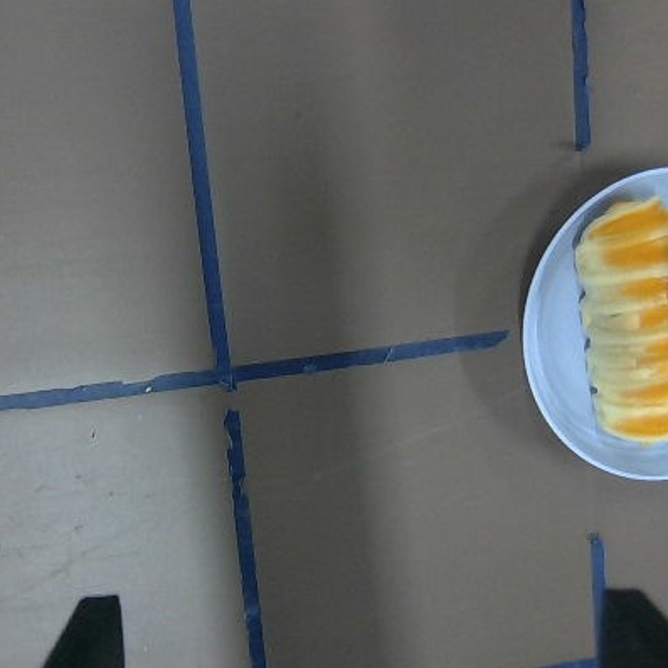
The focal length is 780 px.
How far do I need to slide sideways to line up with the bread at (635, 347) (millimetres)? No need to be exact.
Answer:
192 mm right.
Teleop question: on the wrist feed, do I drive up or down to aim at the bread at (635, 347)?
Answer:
Up.
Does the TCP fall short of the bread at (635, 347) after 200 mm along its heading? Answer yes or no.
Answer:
Yes.
